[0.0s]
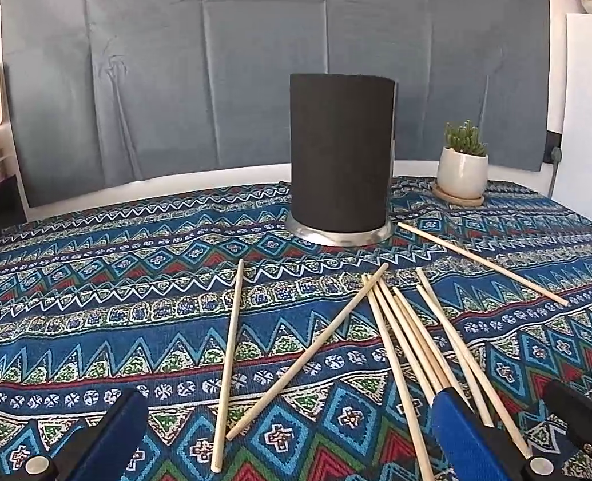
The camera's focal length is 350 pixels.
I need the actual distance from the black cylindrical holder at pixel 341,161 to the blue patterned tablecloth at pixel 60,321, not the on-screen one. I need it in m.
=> 0.276 m.
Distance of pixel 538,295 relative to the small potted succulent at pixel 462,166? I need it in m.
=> 0.250 m.
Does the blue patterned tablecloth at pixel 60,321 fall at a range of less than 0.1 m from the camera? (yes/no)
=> No.
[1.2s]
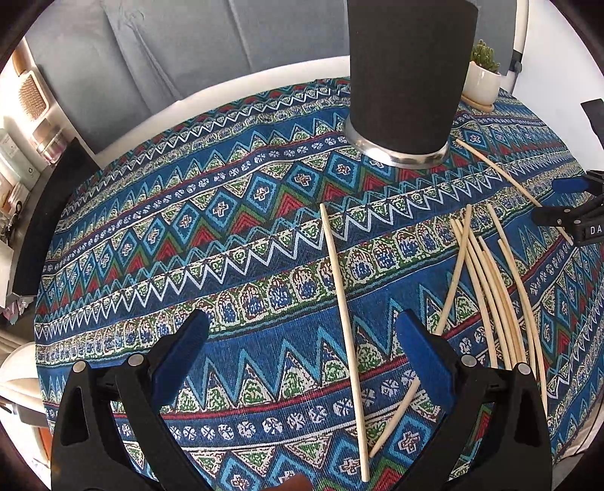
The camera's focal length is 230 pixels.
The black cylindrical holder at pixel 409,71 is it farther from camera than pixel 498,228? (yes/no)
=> No.
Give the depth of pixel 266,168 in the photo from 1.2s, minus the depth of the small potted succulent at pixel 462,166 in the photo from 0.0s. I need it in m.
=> -0.261 m.
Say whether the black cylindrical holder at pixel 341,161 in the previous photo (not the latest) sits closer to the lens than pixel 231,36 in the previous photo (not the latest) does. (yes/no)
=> Yes.
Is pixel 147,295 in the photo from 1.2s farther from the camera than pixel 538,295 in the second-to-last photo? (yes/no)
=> No.
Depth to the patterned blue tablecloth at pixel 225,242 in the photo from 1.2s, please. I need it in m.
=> 0.172 m.
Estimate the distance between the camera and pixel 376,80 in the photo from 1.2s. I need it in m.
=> 0.139 m.
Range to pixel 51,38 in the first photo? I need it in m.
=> 0.430 m.
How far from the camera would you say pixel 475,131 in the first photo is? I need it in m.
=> 0.461 m.
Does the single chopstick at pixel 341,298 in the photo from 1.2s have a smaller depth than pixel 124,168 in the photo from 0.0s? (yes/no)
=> Yes.
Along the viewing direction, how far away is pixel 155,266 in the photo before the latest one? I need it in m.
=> 0.308 m.
